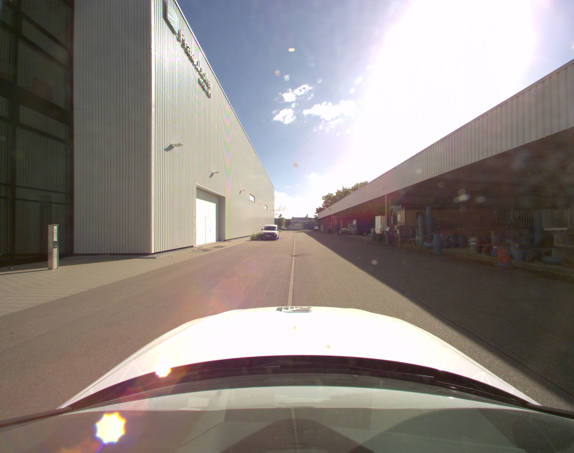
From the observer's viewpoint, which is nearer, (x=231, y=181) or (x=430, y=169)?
(x=430, y=169)

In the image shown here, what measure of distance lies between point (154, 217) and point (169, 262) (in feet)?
9.66

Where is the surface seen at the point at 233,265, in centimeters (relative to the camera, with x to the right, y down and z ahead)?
(-226, 157, 842)

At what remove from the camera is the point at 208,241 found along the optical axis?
61.4 ft

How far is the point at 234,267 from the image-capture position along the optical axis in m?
8.02

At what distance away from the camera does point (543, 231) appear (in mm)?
8838

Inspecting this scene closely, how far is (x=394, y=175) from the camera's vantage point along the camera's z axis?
15.9 m

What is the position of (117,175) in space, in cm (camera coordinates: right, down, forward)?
(-837, -236, 1039)

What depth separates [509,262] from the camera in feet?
22.7

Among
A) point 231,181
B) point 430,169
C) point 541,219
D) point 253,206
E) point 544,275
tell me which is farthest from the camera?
point 253,206

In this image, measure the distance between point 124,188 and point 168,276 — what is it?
6801 mm

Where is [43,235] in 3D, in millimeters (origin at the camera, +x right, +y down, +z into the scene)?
(-12109, 499, 10485)

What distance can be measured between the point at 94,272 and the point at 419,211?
2078cm

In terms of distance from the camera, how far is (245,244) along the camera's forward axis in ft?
59.9

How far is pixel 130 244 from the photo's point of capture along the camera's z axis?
34.0 feet

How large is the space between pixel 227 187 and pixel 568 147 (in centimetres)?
2296

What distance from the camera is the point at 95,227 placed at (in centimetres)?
1045

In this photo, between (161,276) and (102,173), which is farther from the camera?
(102,173)

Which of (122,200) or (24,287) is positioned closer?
(24,287)

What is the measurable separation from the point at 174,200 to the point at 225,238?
370 inches

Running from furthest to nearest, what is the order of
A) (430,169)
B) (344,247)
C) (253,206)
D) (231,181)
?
(253,206)
(231,181)
(344,247)
(430,169)

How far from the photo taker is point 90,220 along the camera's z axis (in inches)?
411

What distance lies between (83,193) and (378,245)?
17314 mm
